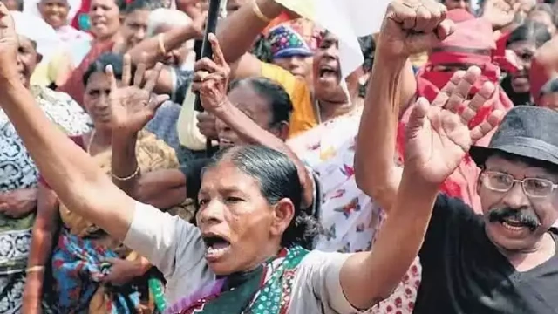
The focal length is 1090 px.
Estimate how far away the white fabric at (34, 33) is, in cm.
569.1
